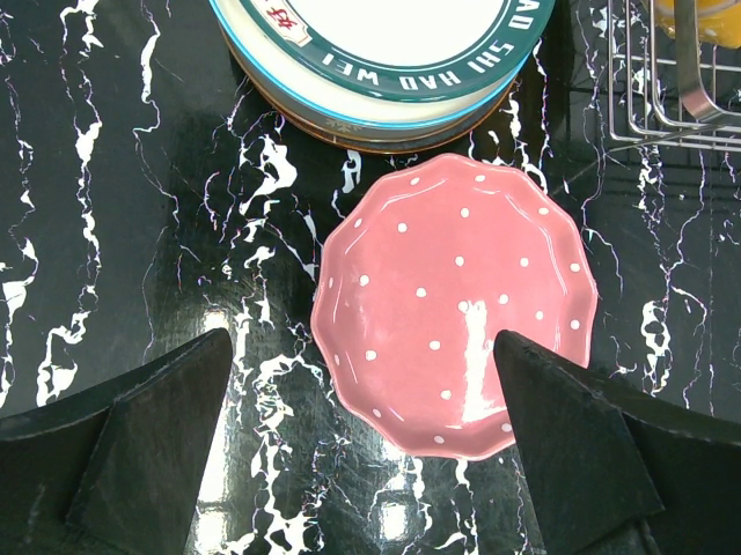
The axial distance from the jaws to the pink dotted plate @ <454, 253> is 0.13 m.
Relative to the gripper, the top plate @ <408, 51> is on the right.
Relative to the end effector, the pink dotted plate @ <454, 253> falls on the right.
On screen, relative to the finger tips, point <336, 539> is lower.
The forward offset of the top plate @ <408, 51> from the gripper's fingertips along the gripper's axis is 0.18 m.
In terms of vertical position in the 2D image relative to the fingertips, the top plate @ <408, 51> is further up.
